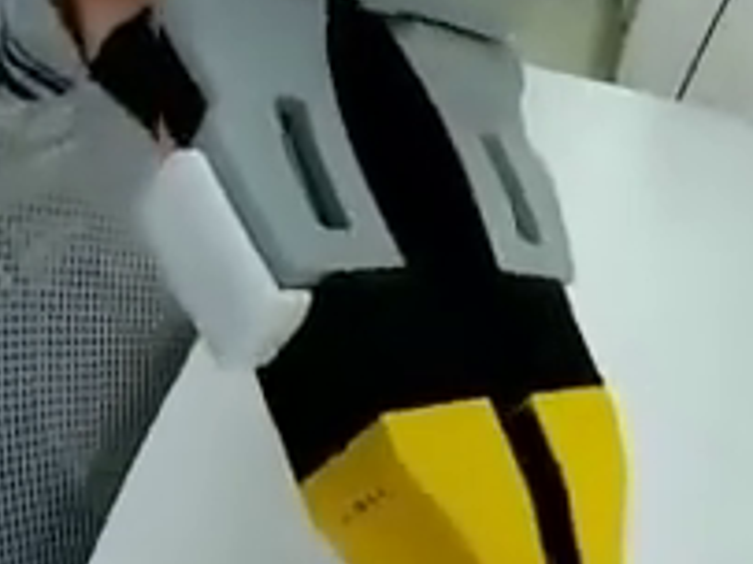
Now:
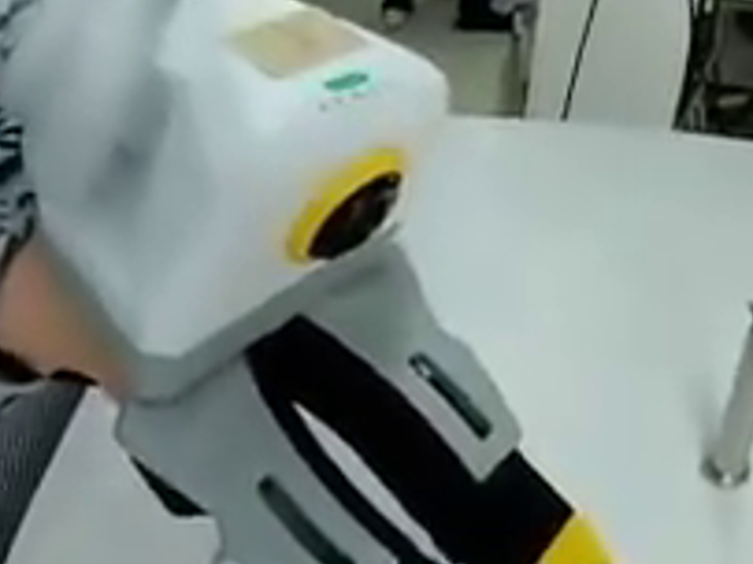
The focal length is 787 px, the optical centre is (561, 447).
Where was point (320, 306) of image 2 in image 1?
moved
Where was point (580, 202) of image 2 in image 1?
[734, 214]
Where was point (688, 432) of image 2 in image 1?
out of view
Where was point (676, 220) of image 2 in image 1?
out of view
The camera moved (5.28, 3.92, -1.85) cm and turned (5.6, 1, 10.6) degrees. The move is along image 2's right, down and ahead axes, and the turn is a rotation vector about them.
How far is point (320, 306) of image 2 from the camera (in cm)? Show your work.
In image 1: it moved, so can't triangulate
Depth by eye: about 17.3 cm
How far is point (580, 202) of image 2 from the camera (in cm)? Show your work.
In image 1: (734, 214)
Lens distortion: too large to triangulate
Depth by eye: about 42.6 cm
